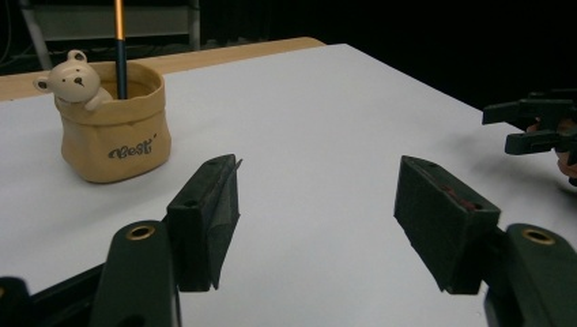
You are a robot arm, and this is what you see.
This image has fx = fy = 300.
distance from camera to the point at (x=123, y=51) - 24.8 cm.
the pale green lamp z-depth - Not in frame.
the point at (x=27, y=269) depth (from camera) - 18.8 cm.
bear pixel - (x=74, y=76)
